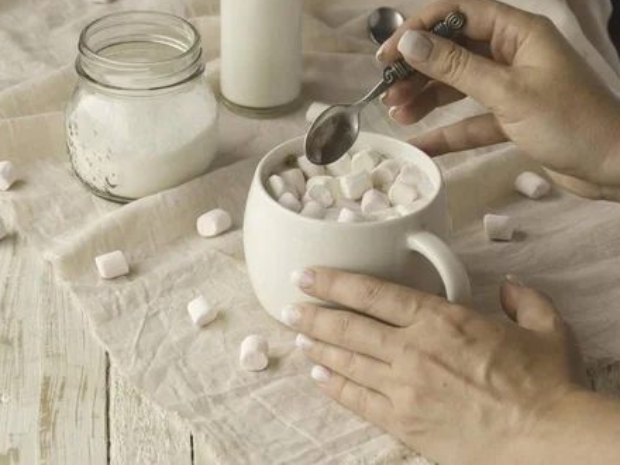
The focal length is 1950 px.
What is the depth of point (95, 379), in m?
1.084
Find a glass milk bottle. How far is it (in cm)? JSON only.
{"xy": [261, 4], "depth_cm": 128.9}
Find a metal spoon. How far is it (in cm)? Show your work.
Position in the image: (348, 116)
Edges: (307, 158), (460, 13)
Apparent span = sqrt((460 - 307)**2 + (158 - 13)**2) = 211 px
Physical span ~ 12.4 cm
Distance from the camera = focal length * physical span / apparent span = 1950 * 12.4 / 211 = 114.6 cm
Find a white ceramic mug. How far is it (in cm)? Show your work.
Position in the image: (350, 244)
Edges: (243, 233), (445, 238)
Apparent span = sqrt((445 - 243)**2 + (238 - 233)**2) = 202 px
Physical span ~ 11.1 cm
Distance from the camera = focal length * physical span / apparent span = 1950 * 11.1 / 202 = 107.2 cm
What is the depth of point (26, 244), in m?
1.190
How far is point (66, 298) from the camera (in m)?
1.145
